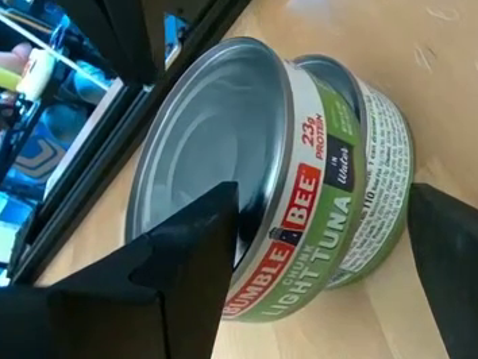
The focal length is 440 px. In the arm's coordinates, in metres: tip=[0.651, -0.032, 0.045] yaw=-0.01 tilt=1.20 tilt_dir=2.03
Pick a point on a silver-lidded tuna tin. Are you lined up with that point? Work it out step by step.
Silver-lidded tuna tin: at (272, 180)
Going straight down, the gripper lands at: (327, 199)
Error right in the picture: about -0.001 m
Error up in the picture: about 0.000 m
Picture right, in the arm's axes = (cos(yaw), sin(yaw)) = (cos(-0.01), sin(-0.01)) = (1.000, -0.010)
Picture up, in the arm's axes = (-sin(yaw), cos(yaw)) = (0.010, 1.000)
Move = error right * picture right + error up * picture up = -0.001 * (1.000, -0.010) + 0.000 * (0.010, 1.000) = (-0.001, 0.000) m
Goal = tip + move = (0.651, -0.032) + (-0.001, 0.000) = (0.650, -0.032) m
Length of the move = sqrt((-0.001)^2 + 0.000^2) = 0.001 m
Lined up (within 0.02 m)? 0.001 < 0.02, so yes
